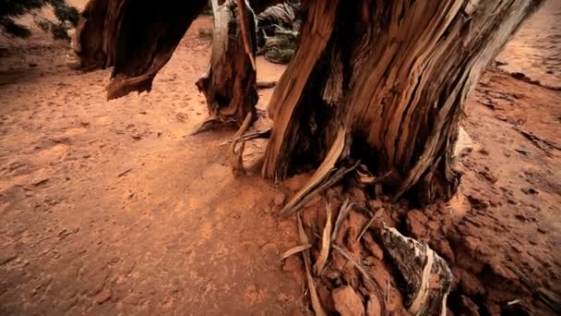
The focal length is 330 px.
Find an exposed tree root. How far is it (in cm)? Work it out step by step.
Pixel: (320, 176)
Edges: (287, 215), (344, 130)
Span in pixels = √((344 − 287)² + (215 − 130)²) = 102 px
Physical span ≈ 30.0 cm
Distance from the camera = focal length × physical span / span in pixels = 330 × 30.0 / 102 = 97.1 cm
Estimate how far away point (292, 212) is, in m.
1.004
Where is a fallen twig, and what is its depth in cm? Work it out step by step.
Pixel: (364, 274)
Edges: (334, 243), (385, 309)
Span in pixels = √((385 − 334)² + (309 − 243)²) = 83 px
Physical span ≈ 20.0 cm
Distance from the camera = focal length × physical span / span in pixels = 330 × 20.0 / 83 = 79.5 cm
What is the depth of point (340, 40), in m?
0.887
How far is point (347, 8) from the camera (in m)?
0.839
